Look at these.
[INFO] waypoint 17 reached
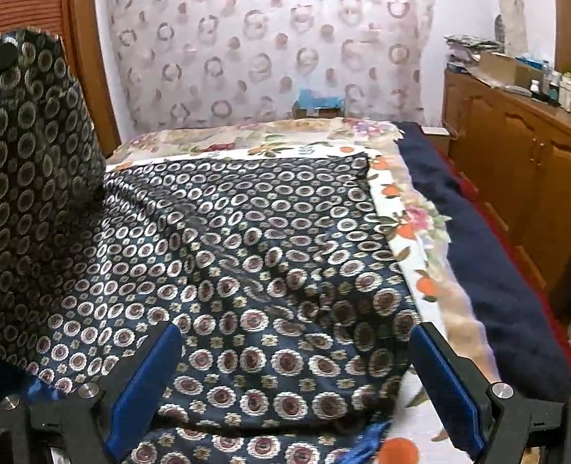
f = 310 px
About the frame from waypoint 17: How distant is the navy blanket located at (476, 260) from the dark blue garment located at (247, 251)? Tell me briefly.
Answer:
They're about 1.8 ft apart.
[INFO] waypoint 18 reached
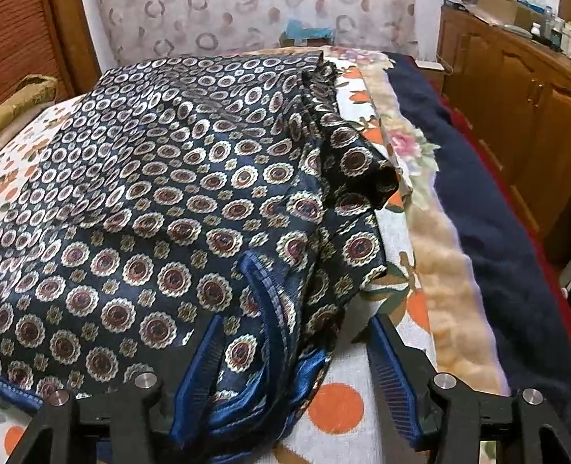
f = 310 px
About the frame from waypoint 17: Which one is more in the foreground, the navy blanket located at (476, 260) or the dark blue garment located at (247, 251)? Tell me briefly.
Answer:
the dark blue garment
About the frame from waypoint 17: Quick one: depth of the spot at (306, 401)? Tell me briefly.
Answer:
I'd estimate 0.5 ft.
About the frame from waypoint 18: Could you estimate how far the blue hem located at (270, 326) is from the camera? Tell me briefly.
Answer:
Roughly 0.3 ft from the viewpoint.
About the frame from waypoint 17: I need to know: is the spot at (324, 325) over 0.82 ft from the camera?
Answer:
No.
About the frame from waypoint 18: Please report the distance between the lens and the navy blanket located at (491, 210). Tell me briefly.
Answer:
Approximately 1.7 ft.
